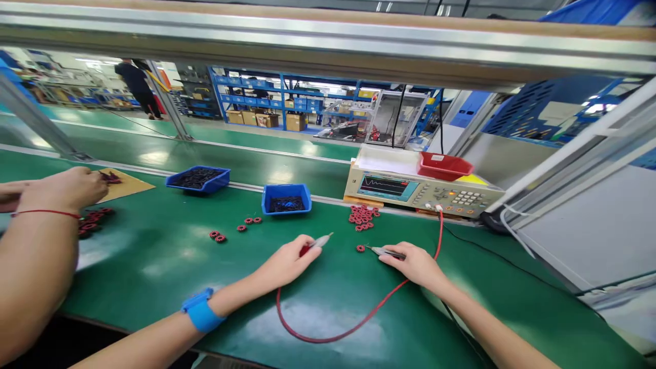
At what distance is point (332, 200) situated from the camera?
0.519m

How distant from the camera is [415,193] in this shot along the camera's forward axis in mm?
469

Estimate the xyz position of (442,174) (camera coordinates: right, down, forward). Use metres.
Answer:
(0.306, -0.048, 0.440)

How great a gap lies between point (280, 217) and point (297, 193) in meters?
0.121

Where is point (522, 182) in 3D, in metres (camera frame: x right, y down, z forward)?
(0.489, -0.018, 0.410)

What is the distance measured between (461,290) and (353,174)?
363 mm

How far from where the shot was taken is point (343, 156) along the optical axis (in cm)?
147.2

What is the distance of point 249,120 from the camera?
182.04 inches

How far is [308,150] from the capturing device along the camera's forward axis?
17.319ft

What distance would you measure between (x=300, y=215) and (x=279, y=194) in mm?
117

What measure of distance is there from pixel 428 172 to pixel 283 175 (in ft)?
5.624

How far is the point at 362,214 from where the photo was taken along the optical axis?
46.5cm

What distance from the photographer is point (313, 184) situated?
67.41 inches

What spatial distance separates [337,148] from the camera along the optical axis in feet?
4.475

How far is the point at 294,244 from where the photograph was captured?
28.9 centimetres

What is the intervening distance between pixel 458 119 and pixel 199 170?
1254 mm

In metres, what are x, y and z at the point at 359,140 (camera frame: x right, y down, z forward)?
(0.285, -0.637, 1.614)

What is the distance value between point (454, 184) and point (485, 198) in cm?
10.1
